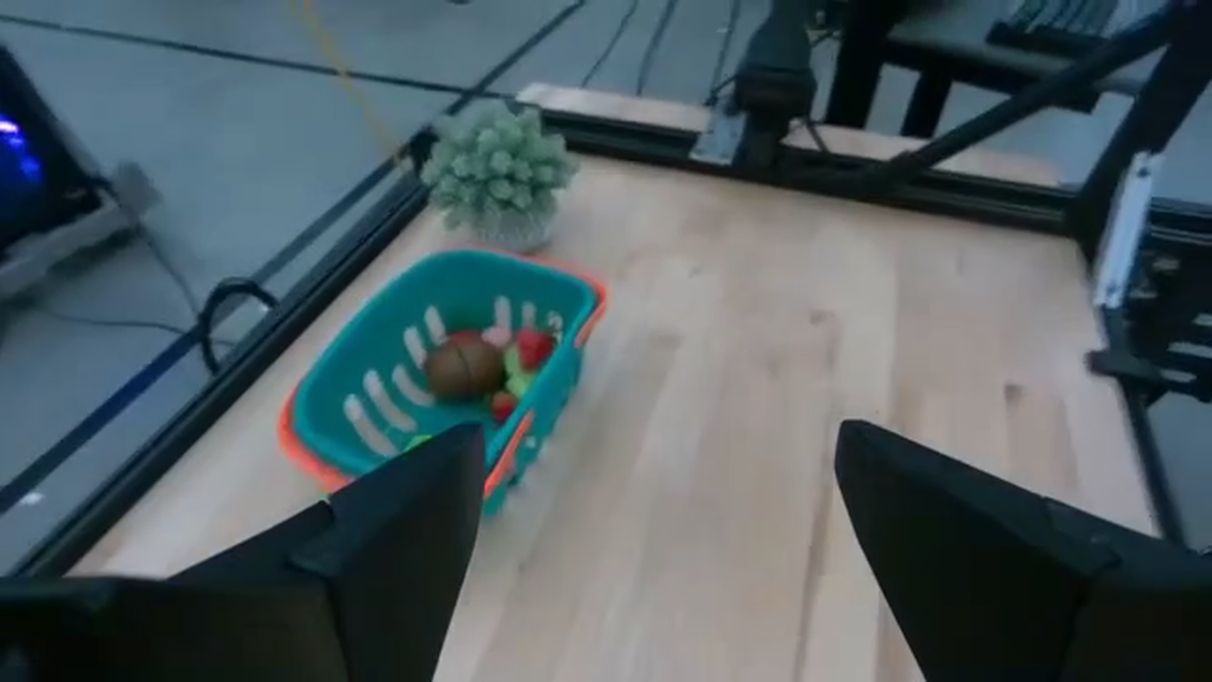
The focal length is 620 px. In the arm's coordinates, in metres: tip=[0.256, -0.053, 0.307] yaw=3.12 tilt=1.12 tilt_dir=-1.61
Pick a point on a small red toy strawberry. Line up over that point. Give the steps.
Small red toy strawberry: pixel (536, 343)
Spot straight below the gripper: below the picture
Gap right in the picture: about -0.061 m
Gap up in the picture: about 0.275 m
Picture right, in the arm's axes = (cos(yaw), sin(yaw)) = (cos(3.12), sin(3.12)) = (-1.000, 0.022)
Picture up, in the arm's axes = (-sin(yaw), cos(yaw)) = (-0.022, -1.000)
Move = gap right * picture right + gap up * picture up = -0.061 * (-1.000, 0.022) + 0.275 * (-0.022, -1.000) = (0.055, -0.276) m
Goal = tip + move = (0.256, -0.053) + (0.055, -0.276) = (0.311, -0.329) m
Distance to move = sqrt(0.055^2 + (-0.276)^2) = 0.281 m
Lined up before moving (within 0.02 m)? 0.281 >= 0.02, so no
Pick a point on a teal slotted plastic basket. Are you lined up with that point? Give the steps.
Teal slotted plastic basket: pixel (360, 408)
Spot straight below the gripper: below the picture
Gap right in the picture: about -0.196 m
Gap up in the picture: about 0.232 m
Picture right, in the arm's axes = (cos(yaw), sin(yaw)) = (cos(3.12), sin(3.12)) = (-1.000, 0.022)
Picture up, in the arm's axes = (-sin(yaw), cos(yaw)) = (-0.022, -1.000)
Move = gap right * picture right + gap up * picture up = -0.196 * (-1.000, 0.022) + 0.232 * (-0.022, -1.000) = (0.191, -0.236) m
Goal = tip + move = (0.256, -0.053) + (0.191, -0.236) = (0.447, -0.289) m
Distance to move = sqrt(0.191^2 + (-0.236)^2) = 0.304 m
Lined up (within 0.02 m)? 0.304 >= 0.02, so no
